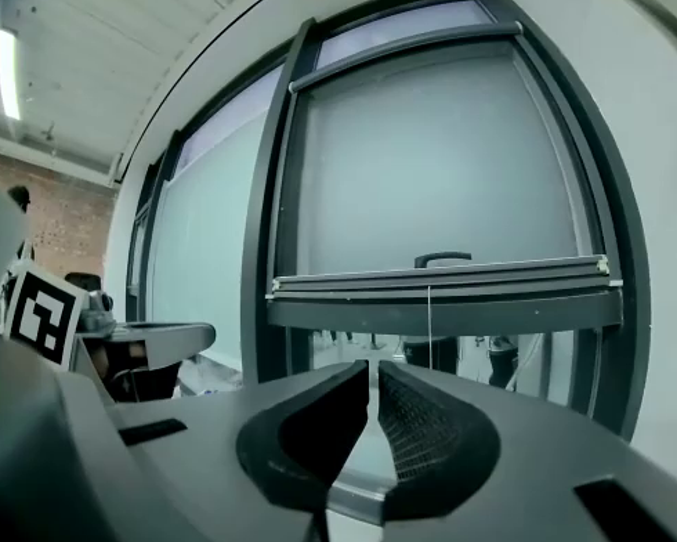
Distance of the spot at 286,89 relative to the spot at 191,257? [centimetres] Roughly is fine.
96 centimetres

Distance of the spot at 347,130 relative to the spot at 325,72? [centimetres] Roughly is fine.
26 centimetres

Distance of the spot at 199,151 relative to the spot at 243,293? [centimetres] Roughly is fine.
139 centimetres

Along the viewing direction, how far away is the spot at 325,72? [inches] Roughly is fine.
23 inches

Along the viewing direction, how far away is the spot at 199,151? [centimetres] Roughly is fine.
130 centimetres

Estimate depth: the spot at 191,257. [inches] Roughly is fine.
42 inches

